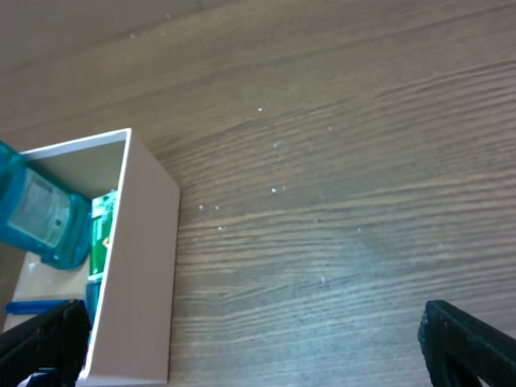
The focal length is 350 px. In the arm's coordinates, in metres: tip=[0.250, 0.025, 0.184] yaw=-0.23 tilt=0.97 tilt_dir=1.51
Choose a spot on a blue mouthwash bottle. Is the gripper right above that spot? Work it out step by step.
Blue mouthwash bottle: at (8, 202)
Where the gripper would land: (314, 366)
Error right in the image ≈ -0.226 m
Error up in the image ≈ 0.114 m
Image right, in the arm's axes = (cos(yaw), sin(yaw)) = (cos(-0.23), sin(-0.23)) = (0.974, -0.228)
Image up, in the arm's axes = (-sin(yaw), cos(yaw)) = (0.228, 0.974)
Move = error right × image right + error up × image up = -0.226 × (0.974, -0.228) + 0.114 × (0.228, 0.974) = (-0.194, 0.163) m
Target = tip + move = (0.250, 0.025) + (-0.194, 0.163) = (0.056, 0.188) m
Distance to move = √((-0.194)² + 0.163²) = 0.253 m
Lined up (within 0.02 m)? 0.253 ≥ 0.02, so no
